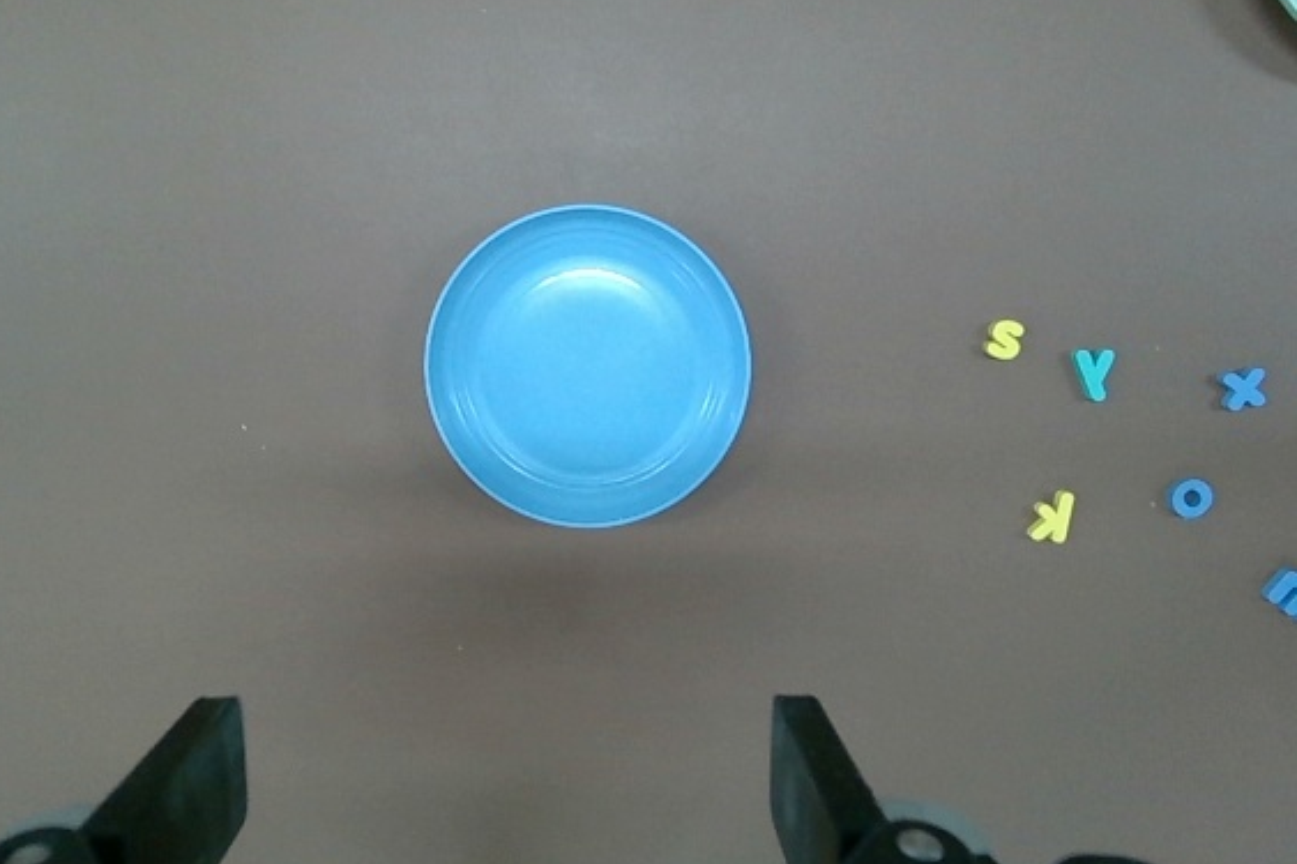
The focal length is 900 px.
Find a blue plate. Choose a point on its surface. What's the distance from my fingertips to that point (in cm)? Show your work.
Where the fingertips would meet: at (511, 716), depth ≈ 16.4 cm
Blue plate: at (588, 365), depth ≈ 56.2 cm
Forward = object depth - fingertip depth = 56.2 - 16.4 = 39.8 cm
Right of the fingertips ≈ 2.4 cm
Down from the fingertips ≈ -7.1 cm
Total distance = sqrt(forward^2 + right^2 + down^2) = sqrt(39.8^2 + 2.4^2 + (-7.1)^2) = 40.5 cm
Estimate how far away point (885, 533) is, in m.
0.576
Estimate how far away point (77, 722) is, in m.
0.608
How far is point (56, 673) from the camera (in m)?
0.604
